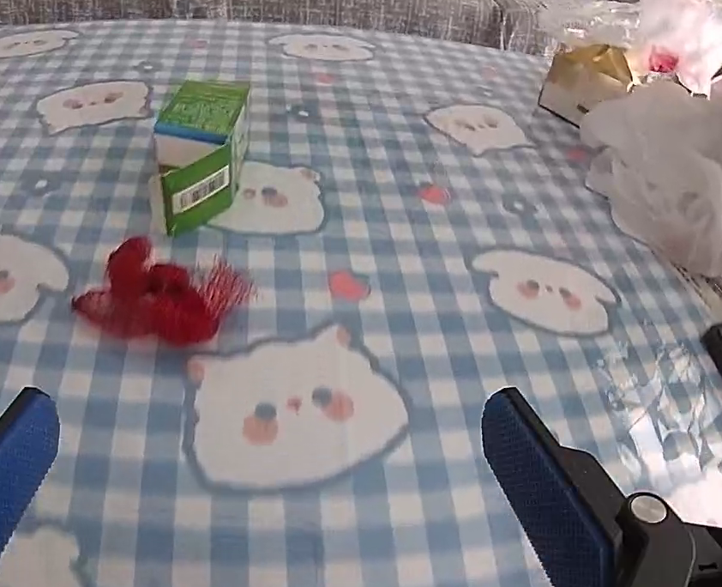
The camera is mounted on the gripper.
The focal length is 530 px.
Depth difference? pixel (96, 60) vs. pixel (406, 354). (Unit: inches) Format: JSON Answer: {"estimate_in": 6.3}
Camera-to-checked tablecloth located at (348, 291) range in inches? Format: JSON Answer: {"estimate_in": 11.6}
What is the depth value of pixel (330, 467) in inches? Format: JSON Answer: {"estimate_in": 8.7}
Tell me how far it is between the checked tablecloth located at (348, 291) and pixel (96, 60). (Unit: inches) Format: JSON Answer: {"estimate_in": 14.2}
